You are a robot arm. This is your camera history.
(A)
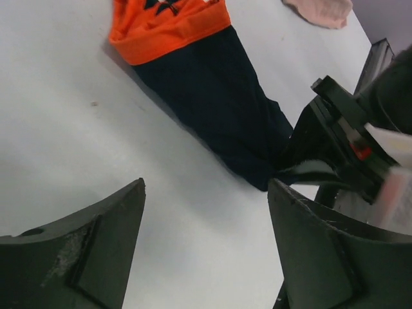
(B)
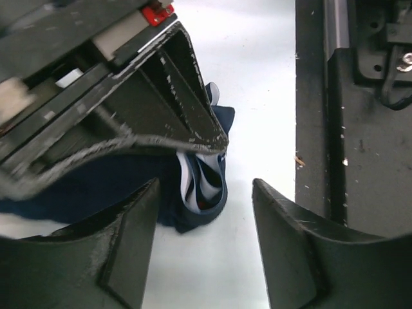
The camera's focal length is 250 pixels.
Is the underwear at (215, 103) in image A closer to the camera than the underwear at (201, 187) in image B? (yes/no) no
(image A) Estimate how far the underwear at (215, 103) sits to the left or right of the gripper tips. 0.9cm right
